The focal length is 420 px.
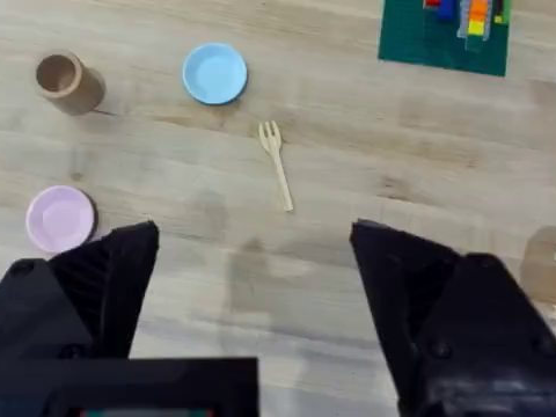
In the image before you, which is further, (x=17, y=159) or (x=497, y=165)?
(x=497, y=165)

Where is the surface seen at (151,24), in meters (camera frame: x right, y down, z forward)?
(-0.162, -0.235, 0.529)

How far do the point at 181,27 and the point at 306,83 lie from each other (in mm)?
176

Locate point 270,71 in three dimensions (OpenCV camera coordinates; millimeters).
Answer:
(-10, -173, 531)

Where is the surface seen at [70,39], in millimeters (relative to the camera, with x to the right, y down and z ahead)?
(-264, -214, 520)

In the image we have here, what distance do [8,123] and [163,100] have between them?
0.635 feet

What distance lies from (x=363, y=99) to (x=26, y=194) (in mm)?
429

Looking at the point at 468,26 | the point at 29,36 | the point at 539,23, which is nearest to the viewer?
the point at 468,26

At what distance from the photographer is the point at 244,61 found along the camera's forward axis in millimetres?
529

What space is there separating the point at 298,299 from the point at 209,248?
12.1 cm

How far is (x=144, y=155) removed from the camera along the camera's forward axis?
1.668 ft

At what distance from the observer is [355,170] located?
52.3 cm

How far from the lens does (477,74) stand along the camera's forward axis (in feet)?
1.800

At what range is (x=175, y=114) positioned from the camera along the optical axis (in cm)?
51.7

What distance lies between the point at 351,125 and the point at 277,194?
0.126m

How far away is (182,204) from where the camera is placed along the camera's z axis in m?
0.505

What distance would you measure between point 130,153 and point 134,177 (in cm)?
3.1

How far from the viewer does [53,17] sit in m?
0.522

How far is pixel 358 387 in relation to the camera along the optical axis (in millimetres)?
494

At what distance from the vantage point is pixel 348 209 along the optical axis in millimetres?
517

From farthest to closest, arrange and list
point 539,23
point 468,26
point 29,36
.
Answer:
point 539,23, point 29,36, point 468,26

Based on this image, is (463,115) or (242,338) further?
(463,115)

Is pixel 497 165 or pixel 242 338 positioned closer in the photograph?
pixel 242 338
